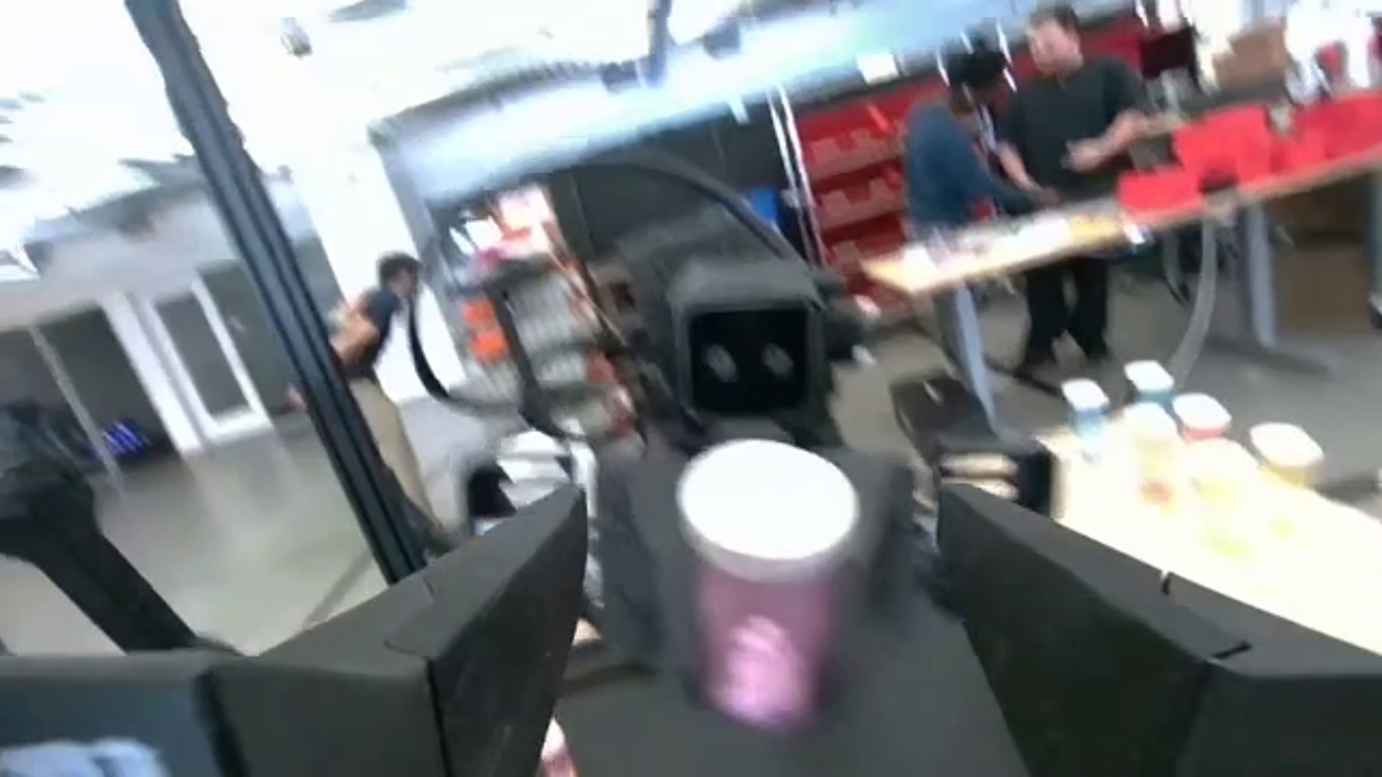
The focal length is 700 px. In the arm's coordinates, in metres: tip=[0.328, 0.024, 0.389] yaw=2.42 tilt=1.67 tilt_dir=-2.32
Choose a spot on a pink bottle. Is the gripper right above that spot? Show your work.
Pink bottle: at (765, 497)
Going straight down, the gripper lands at: (771, 543)
Gap right in the picture ≈ 0.001 m
Gap up in the picture ≈ 0.008 m
Picture right, in the arm's axes = (cos(yaw), sin(yaw)) = (cos(2.42), sin(2.42)) = (-0.751, 0.661)
Picture up, in the arm's axes = (-sin(yaw), cos(yaw)) = (-0.661, -0.751)
Move = gap right × picture right + gap up × picture up = 0.001 × (-0.751, 0.661) + 0.008 × (-0.661, -0.751) = (-0.006, -0.005) m
Target = tip + move = (0.328, 0.024) + (-0.006, -0.005) = (0.322, 0.019) m
Distance to move = √((-0.006)² + (-0.005)²) = 0.008 m
Lined up (within 0.02 m)? 0.008 < 0.02, so yes
